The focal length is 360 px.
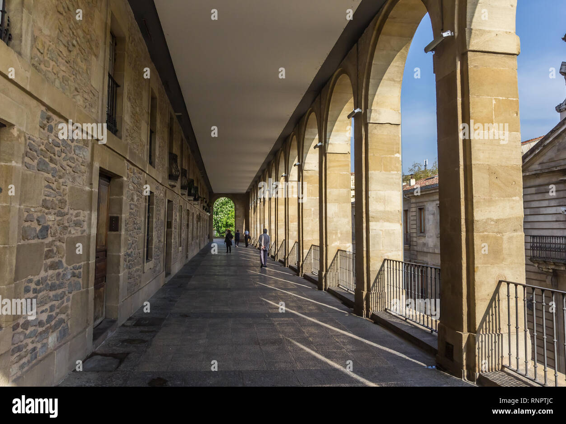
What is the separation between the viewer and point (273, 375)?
3752mm

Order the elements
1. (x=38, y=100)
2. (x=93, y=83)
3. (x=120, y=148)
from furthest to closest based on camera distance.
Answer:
(x=120, y=148), (x=93, y=83), (x=38, y=100)

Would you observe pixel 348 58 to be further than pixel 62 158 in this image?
Yes

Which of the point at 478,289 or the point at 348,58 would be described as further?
the point at 348,58

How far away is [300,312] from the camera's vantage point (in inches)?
266

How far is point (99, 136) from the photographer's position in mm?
4648

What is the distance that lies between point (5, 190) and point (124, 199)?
3.12m

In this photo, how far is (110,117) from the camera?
5565mm

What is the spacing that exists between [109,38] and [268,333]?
15.6 ft

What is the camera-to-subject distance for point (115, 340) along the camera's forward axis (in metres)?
4.96

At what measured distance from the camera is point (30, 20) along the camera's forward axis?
2978 mm

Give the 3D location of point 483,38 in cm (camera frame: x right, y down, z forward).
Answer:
(213, -185, 386)

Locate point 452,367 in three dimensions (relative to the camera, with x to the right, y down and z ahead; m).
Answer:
(1.79, 1.64, 3.85)

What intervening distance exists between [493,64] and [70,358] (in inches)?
215

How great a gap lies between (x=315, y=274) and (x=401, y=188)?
5491mm

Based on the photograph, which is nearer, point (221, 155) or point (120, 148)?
point (120, 148)

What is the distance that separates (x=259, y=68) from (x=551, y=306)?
22.3 ft

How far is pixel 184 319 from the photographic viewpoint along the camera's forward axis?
609 cm

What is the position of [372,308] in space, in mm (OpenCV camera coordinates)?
(1560, 1687, 6352)

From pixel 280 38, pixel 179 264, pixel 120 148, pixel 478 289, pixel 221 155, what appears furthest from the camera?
pixel 221 155

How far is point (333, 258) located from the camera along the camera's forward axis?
9.16 meters

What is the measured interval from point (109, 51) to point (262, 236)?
9.28 m
